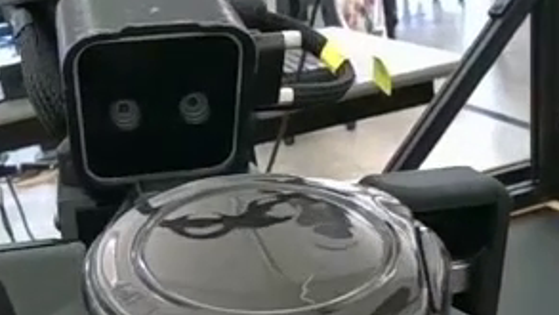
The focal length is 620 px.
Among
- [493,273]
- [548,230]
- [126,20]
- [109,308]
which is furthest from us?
[548,230]

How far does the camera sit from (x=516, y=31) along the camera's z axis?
60.7 centimetres

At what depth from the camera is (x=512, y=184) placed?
683 mm

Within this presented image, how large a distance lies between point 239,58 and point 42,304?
79 mm

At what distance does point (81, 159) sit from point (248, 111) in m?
0.048

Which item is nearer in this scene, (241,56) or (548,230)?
(241,56)

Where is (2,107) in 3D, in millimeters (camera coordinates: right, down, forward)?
(-400, -73, 861)

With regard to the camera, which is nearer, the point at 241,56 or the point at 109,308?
the point at 109,308

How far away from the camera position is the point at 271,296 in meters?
0.069

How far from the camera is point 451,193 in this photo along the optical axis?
0.171m

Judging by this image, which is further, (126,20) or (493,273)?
(493,273)

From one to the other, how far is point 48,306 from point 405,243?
0.296 ft

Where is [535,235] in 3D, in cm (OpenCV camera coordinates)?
(23.6, 7.5, 60.8)

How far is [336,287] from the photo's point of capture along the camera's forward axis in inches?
2.80

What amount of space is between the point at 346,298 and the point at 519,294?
49.4cm

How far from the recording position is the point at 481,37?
60.9cm

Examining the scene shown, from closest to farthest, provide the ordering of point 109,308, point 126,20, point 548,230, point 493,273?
point 109,308 → point 126,20 → point 493,273 → point 548,230

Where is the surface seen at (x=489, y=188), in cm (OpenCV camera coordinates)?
(5.6, 0.9, 17.4)

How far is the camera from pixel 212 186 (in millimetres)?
92

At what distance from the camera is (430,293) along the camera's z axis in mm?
72

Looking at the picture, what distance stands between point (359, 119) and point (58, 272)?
2.894 feet

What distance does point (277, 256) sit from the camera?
77 millimetres

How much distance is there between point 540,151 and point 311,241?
2.080ft
